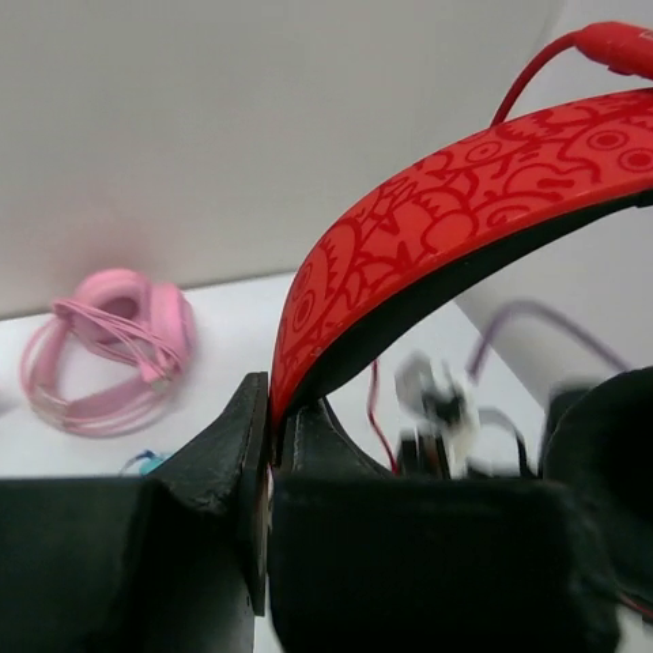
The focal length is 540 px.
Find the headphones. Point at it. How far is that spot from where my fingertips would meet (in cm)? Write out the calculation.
Where the fingertips would meet: at (282, 391), depth: about 14.9 cm
Headphones: at (131, 320), depth: about 64.7 cm
Ahead = object depth - fingertip depth = 64.7 - 14.9 = 49.8 cm
Right of the fingertips: about -20.4 cm
Down from the fingertips: about -3.0 cm
Straight-line distance = sqrt(ahead^2 + right^2 + down^2) = sqrt(49.8^2 + (-20.4)^2 + (-3.0)^2) = 53.9 cm
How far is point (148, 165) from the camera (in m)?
0.616
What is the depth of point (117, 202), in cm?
63.6
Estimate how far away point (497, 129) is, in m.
0.100
